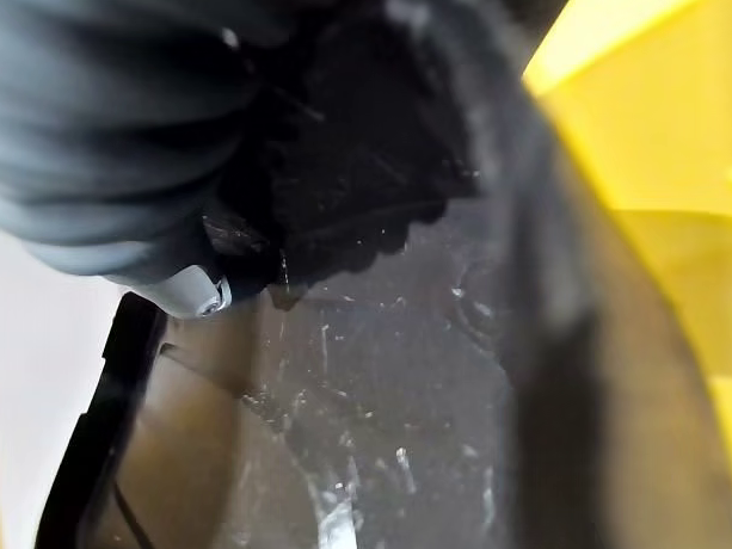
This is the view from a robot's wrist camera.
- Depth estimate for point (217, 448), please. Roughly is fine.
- 6 inches
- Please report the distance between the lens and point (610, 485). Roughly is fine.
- 5 inches
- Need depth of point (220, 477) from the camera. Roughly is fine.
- 6 inches
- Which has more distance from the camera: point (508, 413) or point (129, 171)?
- point (508, 413)
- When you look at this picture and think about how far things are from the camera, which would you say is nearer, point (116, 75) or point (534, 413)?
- point (116, 75)
